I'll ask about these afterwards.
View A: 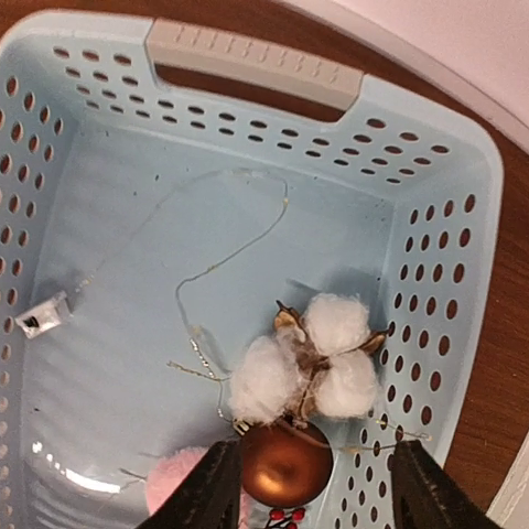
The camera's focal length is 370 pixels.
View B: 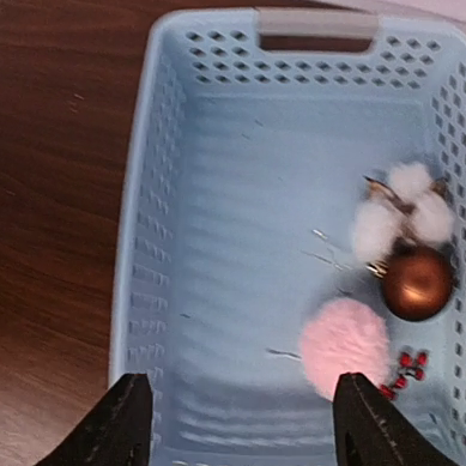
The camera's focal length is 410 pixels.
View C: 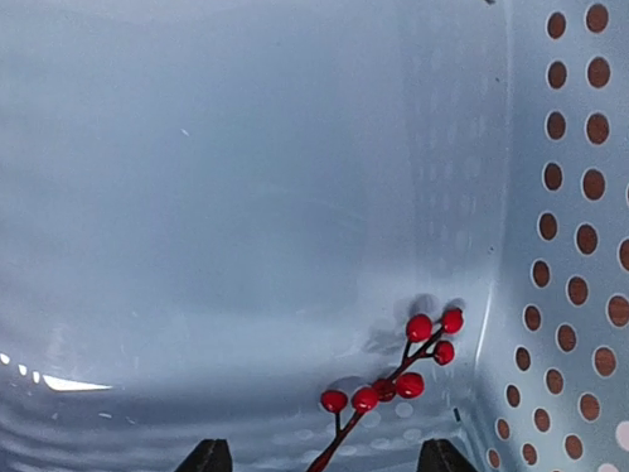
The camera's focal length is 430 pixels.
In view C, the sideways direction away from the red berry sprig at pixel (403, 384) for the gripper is left.
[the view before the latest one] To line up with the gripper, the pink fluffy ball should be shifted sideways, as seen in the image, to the left.
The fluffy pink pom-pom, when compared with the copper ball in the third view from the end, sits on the left.
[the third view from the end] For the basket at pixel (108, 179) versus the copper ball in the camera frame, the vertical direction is up.
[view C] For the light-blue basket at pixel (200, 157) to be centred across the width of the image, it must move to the right.
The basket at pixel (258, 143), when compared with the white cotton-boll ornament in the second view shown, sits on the left.
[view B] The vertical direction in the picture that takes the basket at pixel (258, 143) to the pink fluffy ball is down.
